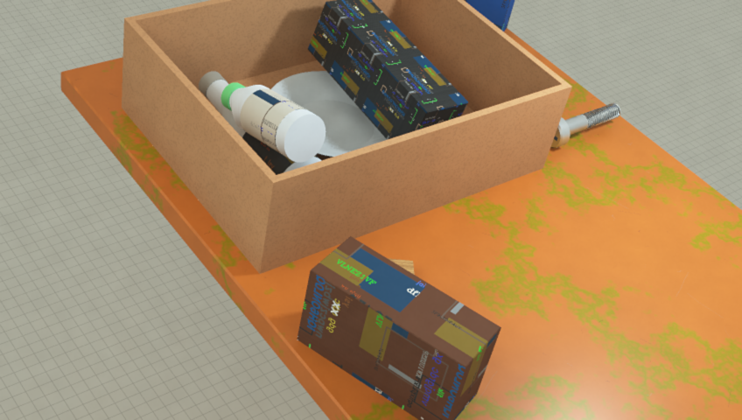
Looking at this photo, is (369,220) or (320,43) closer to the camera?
(369,220)

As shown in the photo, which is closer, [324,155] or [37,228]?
[324,155]

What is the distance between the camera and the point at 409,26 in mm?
1419

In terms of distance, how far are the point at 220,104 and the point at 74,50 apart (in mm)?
1550

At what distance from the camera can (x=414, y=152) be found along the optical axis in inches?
44.12

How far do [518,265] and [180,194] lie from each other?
368 mm

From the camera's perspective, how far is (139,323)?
2035mm

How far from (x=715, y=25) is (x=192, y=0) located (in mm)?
1575

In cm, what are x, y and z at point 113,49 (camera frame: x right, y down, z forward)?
(-63.3, -39.4, 267.8)

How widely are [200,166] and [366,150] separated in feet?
0.591

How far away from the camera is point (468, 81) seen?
4.450 ft

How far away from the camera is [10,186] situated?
2.250 metres

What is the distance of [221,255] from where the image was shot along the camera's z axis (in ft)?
3.612

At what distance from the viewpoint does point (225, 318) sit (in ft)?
6.830

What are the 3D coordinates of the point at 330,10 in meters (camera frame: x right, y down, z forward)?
(-0.047, -0.233, 1.273)

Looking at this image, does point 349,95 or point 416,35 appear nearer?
point 349,95

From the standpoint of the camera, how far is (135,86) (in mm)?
1203
